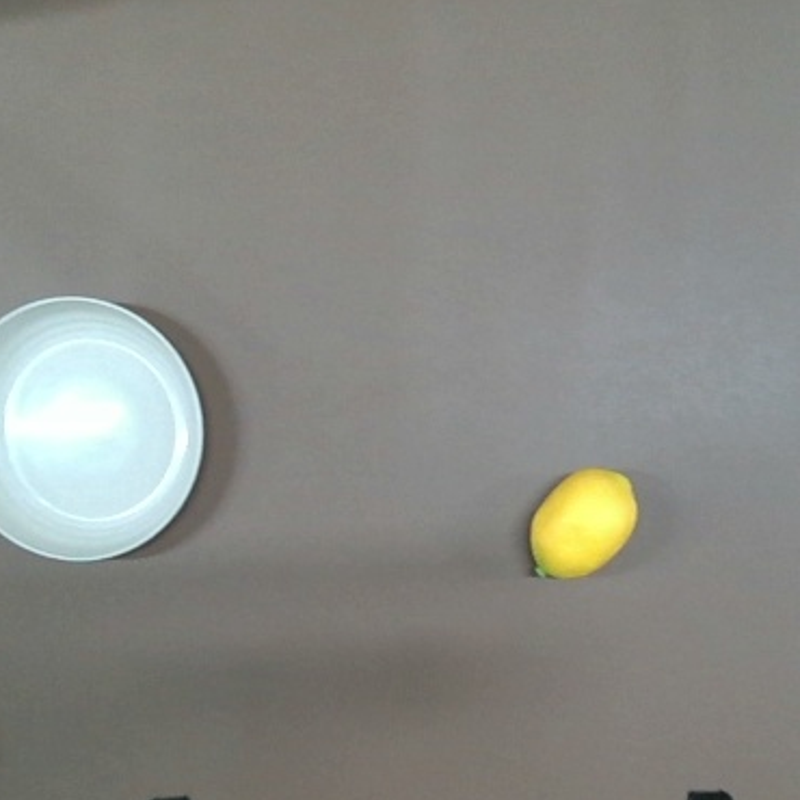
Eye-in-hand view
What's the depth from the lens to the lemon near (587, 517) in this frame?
0.572 m
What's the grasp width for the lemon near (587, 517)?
0.072 m
